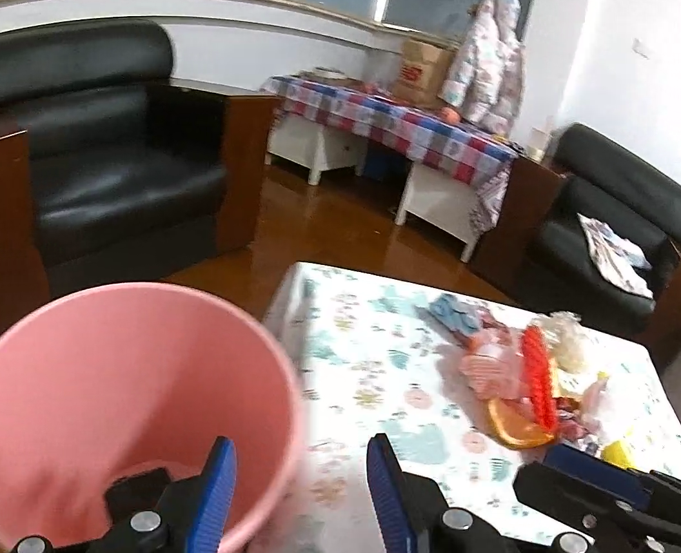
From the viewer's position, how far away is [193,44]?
1.49 metres

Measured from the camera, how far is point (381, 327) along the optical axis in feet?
1.21

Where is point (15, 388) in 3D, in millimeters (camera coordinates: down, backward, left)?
(71, -208, 234)

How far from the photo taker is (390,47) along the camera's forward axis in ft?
7.48

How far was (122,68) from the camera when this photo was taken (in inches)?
44.04

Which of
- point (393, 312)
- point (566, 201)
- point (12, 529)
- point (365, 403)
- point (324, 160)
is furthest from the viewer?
point (324, 160)

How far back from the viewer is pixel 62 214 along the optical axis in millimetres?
744

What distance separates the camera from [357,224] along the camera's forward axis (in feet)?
5.81

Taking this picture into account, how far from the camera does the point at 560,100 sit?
5.419 feet

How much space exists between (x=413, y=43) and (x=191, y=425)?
196.8cm

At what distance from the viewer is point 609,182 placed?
60.58 inches

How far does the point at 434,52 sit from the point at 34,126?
1.70 metres

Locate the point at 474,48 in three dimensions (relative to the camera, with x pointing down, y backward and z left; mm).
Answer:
(-1053, -1513, -611)

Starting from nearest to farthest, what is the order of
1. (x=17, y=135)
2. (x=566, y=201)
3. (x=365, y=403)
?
1. (x=365, y=403)
2. (x=17, y=135)
3. (x=566, y=201)

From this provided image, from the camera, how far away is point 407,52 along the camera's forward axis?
69.28 inches

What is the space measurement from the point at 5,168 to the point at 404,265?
53.02 inches

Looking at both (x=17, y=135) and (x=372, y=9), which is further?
(x=372, y=9)

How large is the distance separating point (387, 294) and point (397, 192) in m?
1.94

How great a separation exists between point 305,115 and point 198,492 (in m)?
2.02

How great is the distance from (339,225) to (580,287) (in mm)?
1014

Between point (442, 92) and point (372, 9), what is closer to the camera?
point (442, 92)

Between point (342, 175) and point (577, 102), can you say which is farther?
point (342, 175)

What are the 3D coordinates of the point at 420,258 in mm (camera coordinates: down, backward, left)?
(-81, -1628, -329)
